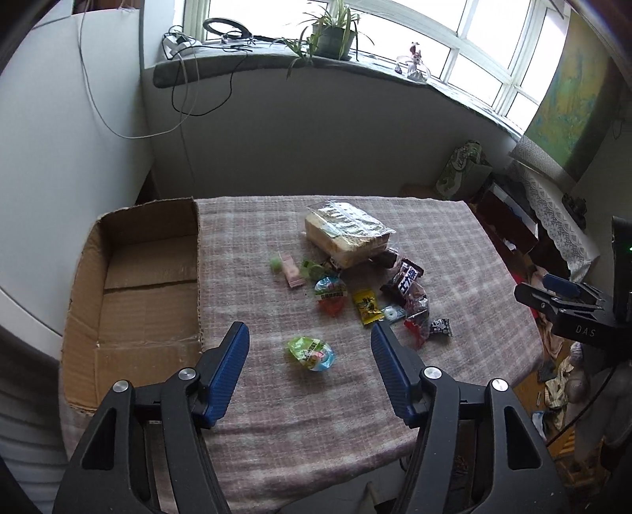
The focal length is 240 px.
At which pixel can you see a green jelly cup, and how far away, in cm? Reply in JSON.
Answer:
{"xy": [312, 353], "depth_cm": 23.8}

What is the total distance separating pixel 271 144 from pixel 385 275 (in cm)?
56.0

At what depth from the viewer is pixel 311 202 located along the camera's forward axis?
1.323 feet

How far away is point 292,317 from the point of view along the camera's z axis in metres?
0.282

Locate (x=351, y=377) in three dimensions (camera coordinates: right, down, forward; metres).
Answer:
(0.045, 0.128, 0.247)

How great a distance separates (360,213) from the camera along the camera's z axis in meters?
0.334

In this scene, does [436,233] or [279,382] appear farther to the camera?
[436,233]

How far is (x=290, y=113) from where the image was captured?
608 mm

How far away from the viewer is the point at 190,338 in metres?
0.237

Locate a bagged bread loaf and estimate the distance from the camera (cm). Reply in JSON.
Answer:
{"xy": [344, 233], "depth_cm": 28.8}

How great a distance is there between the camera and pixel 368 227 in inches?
12.03

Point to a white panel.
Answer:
(59, 138)

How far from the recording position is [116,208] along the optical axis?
407 millimetres

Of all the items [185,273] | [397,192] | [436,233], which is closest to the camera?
[185,273]

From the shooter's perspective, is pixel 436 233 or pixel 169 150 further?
pixel 169 150

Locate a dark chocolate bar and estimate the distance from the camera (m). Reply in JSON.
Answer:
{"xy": [405, 277], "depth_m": 0.321}

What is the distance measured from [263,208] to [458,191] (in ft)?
2.848

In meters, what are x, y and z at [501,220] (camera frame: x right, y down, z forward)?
(0.771, -0.172, 0.750)

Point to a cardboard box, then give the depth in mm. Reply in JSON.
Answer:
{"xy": [138, 285], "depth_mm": 258}

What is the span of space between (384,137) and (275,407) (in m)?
0.831

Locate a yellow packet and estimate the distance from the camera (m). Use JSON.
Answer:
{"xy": [367, 307], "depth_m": 0.296}

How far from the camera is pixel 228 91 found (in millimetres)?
510

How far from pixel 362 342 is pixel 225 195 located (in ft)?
2.318
